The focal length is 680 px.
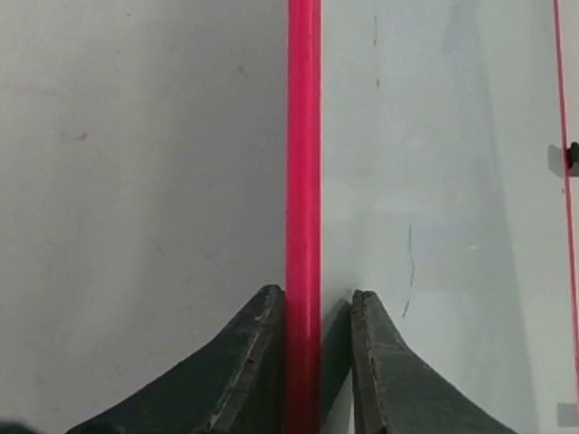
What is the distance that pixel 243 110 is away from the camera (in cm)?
34.2

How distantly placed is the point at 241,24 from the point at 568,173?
0.227 metres

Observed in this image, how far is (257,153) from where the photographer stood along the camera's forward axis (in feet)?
1.119

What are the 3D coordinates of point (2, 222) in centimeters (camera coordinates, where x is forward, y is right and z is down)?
(28.8, -11.7, 0.2)

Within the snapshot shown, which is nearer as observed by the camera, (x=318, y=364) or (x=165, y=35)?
(x=318, y=364)

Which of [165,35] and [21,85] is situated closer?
[21,85]

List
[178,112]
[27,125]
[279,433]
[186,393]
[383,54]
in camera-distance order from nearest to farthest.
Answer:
1. [186,393]
2. [279,433]
3. [383,54]
4. [27,125]
5. [178,112]

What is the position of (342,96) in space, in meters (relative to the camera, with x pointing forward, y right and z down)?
(0.155, 0.012, -0.027)

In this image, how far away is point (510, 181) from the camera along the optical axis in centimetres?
28.8

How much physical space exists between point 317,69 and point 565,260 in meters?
0.302

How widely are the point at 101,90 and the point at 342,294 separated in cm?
20.8

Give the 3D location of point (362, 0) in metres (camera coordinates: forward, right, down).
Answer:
(0.170, 0.019, -0.054)

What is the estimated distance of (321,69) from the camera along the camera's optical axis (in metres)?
0.148

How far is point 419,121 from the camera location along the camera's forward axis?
0.197 metres

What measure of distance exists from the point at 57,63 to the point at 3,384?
13.8cm

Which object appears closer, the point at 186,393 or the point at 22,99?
the point at 186,393

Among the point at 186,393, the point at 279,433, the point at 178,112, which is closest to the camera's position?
the point at 186,393

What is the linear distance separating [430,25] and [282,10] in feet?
0.537

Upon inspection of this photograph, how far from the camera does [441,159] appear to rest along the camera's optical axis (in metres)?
0.211

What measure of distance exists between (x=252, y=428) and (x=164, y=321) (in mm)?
227

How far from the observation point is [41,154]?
11.79 inches

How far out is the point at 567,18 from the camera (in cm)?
45.6

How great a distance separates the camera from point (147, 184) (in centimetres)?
31.6
